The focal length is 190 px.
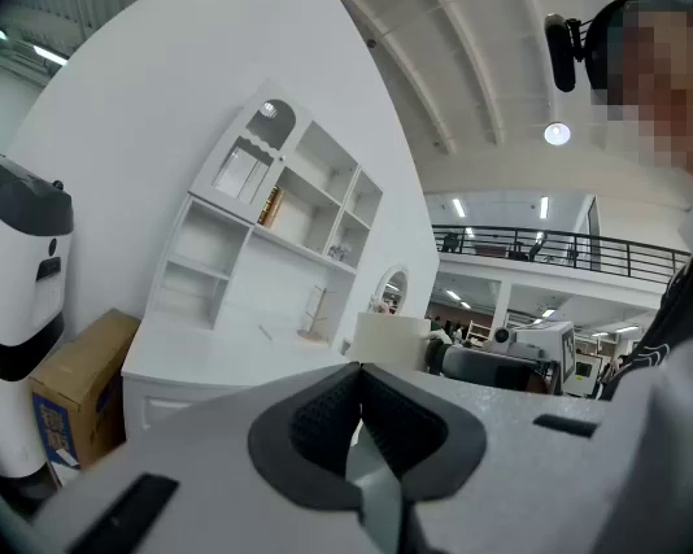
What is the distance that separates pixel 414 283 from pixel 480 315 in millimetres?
4508

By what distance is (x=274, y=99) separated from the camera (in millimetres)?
683

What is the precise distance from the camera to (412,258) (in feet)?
7.18

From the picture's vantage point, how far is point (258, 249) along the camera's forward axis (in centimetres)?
104.8

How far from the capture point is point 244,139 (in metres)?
0.66

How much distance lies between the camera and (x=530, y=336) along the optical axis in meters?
0.16

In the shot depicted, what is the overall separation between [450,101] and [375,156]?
14.973 ft

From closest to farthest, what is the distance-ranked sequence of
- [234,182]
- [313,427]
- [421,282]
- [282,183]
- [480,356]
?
[313,427], [480,356], [234,182], [282,183], [421,282]

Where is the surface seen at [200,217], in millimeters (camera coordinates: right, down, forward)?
(-711, -284, 809)

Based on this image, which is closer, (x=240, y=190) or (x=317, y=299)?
(x=240, y=190)

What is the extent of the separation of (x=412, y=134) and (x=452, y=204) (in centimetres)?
224.3

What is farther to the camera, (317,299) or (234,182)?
(317,299)

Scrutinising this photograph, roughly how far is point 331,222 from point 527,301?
4.93 meters

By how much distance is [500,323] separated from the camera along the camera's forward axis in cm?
330.1

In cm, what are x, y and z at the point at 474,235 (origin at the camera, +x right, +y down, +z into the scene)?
(330.9, -106.8, 444.6)

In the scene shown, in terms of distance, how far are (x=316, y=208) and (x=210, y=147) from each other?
691 millimetres

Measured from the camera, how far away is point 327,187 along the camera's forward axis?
1.25 m

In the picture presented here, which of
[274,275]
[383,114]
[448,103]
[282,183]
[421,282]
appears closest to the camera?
[282,183]

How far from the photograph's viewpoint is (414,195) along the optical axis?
6.732 feet

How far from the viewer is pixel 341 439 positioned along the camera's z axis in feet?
0.28

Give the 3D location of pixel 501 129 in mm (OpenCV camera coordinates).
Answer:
(3931, -3774, 3397)

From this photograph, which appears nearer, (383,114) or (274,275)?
(274,275)

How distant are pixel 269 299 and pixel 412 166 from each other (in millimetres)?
1992
